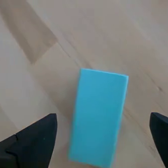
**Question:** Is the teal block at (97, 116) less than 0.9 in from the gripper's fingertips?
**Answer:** Yes.

